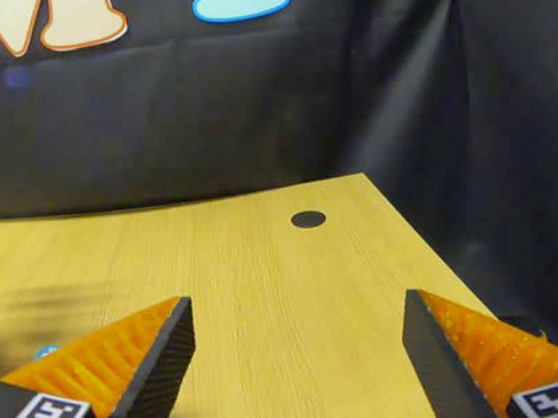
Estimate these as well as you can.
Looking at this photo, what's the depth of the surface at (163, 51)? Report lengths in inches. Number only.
26.2
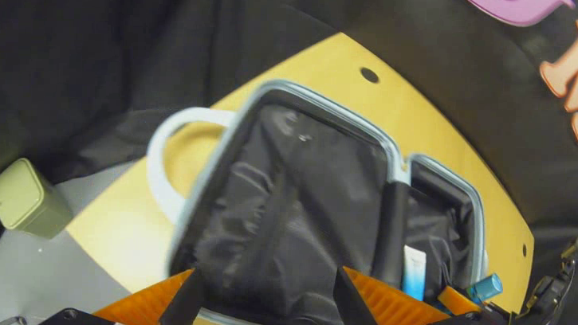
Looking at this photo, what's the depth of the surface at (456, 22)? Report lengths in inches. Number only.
16.1
